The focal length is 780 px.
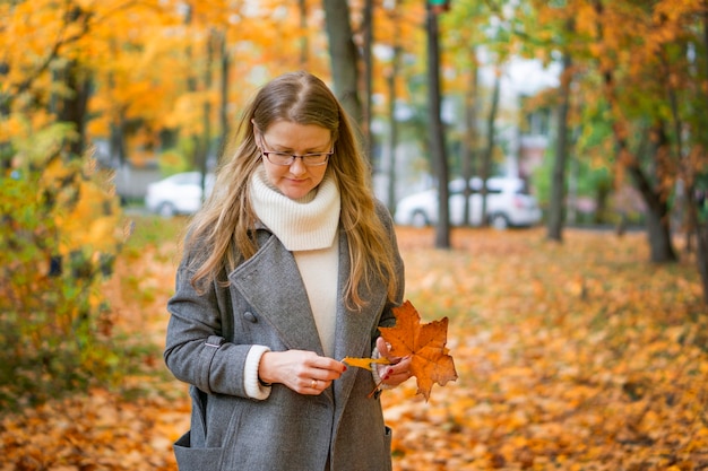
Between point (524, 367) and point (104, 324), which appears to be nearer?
point (104, 324)

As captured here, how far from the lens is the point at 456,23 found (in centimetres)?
1566

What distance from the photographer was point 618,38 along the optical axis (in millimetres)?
7969

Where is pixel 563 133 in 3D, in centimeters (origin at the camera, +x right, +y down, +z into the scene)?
(472, -229, 1762)

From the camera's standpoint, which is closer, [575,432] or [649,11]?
[575,432]

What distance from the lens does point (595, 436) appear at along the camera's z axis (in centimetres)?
498

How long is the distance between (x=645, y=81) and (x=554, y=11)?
1359 millimetres

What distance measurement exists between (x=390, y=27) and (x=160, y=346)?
47.7ft

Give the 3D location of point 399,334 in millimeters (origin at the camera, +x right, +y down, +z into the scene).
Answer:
(122, 266, 2090)

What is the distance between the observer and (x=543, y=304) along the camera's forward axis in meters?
9.74

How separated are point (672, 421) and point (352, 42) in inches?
158

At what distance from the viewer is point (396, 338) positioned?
2.09 metres

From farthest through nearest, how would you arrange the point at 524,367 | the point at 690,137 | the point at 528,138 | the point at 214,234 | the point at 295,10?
1. the point at 528,138
2. the point at 295,10
3. the point at 690,137
4. the point at 524,367
5. the point at 214,234

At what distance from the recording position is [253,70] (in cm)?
2194

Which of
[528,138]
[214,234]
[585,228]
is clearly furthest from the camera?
[528,138]

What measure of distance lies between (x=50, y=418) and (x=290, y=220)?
345 cm

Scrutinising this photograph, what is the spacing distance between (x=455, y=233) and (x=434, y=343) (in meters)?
19.5

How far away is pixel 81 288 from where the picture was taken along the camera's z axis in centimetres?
475

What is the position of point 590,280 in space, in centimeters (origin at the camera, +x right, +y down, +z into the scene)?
(337, 64, 1112)

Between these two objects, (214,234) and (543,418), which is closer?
(214,234)

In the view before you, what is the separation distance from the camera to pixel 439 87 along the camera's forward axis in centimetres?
1499

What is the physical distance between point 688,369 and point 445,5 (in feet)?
16.3

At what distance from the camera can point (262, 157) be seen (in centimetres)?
217
